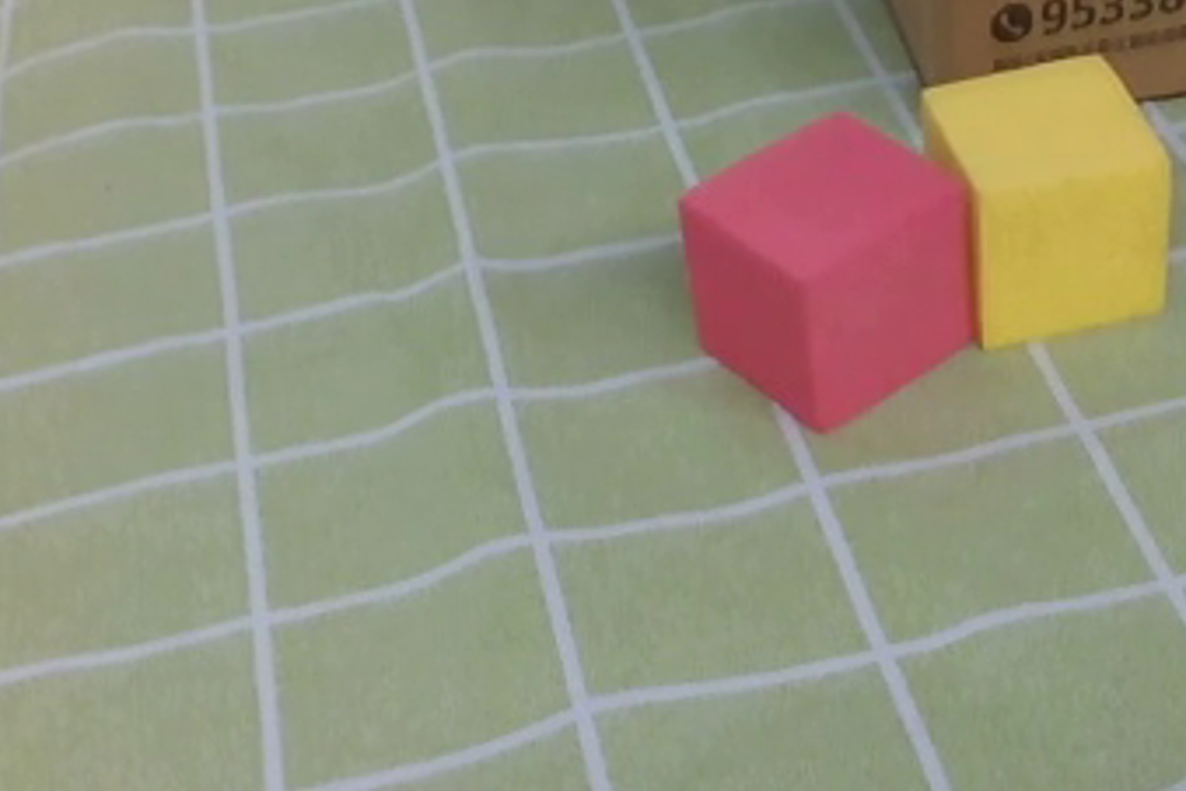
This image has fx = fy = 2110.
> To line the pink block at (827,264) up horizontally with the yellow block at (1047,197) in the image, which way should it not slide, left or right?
Left.
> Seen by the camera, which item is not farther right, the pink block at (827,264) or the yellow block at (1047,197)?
The pink block.
